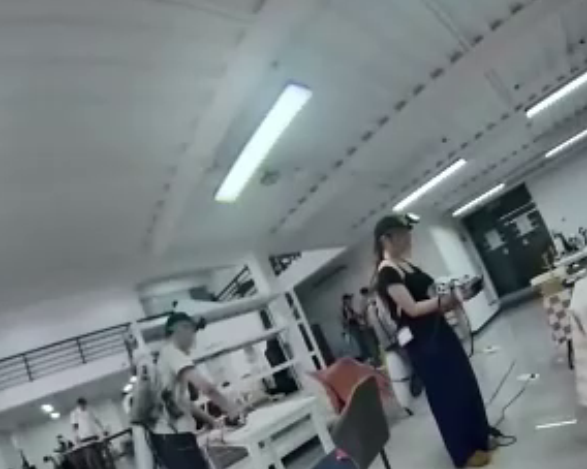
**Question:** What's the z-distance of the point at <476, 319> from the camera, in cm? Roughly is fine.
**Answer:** Roughly 454 centimeters

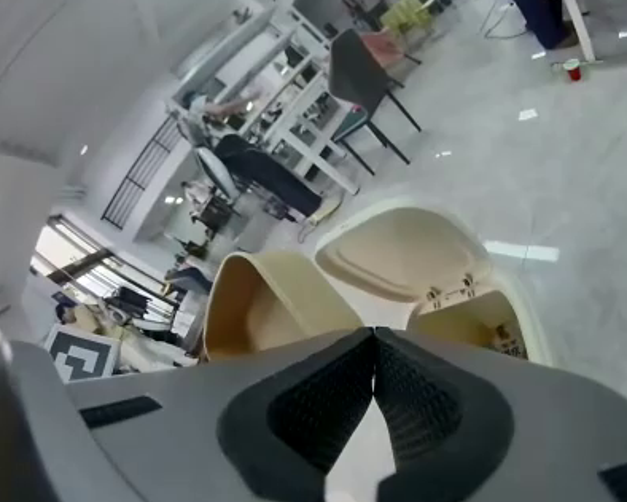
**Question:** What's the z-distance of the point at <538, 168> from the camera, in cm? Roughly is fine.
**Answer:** Roughly 58 centimeters

